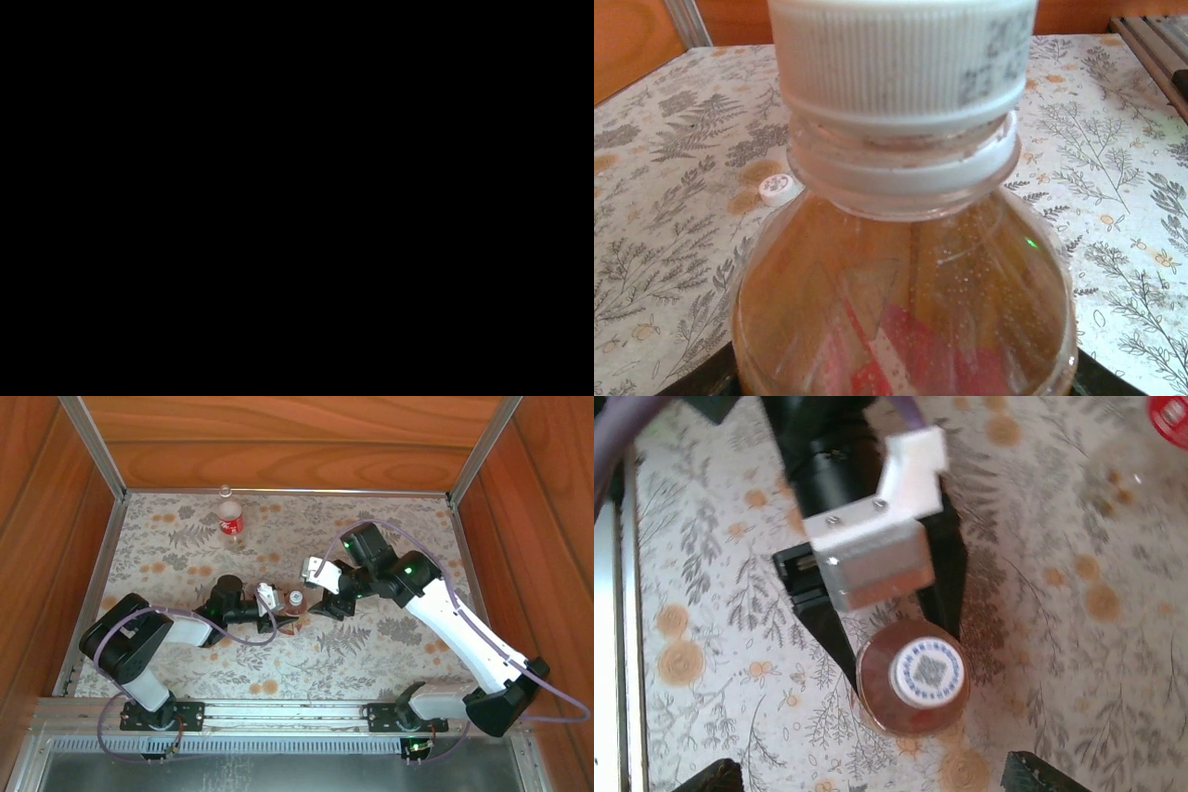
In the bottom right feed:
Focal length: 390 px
Question: How far is the amber bottle located at (x=891, y=703) from the end effector fingertips? Reply in plain English.
Answer: Straight-line range from the fingertips to the amber bottle located at (x=891, y=703): 10.1 cm.

